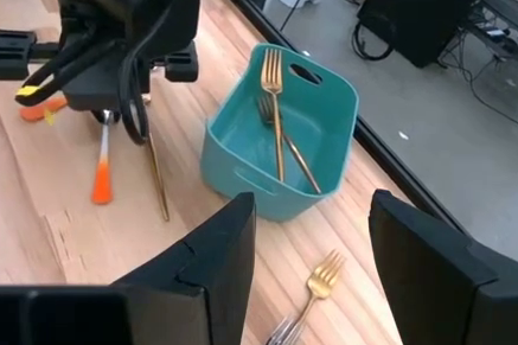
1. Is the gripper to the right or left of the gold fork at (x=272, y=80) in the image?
right
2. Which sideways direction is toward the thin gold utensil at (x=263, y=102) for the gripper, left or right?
left
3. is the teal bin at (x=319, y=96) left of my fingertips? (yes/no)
no
